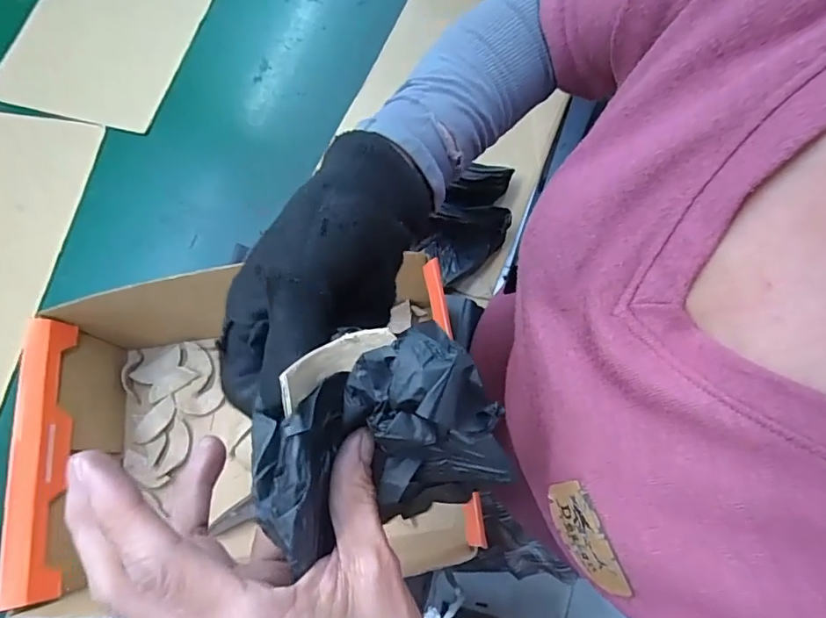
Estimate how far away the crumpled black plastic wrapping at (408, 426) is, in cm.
20.2
